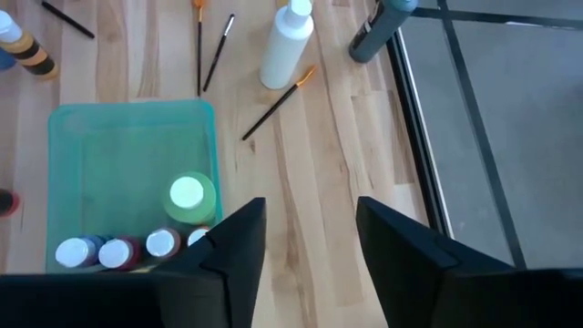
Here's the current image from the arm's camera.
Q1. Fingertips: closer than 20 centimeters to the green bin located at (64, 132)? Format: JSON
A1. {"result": false}

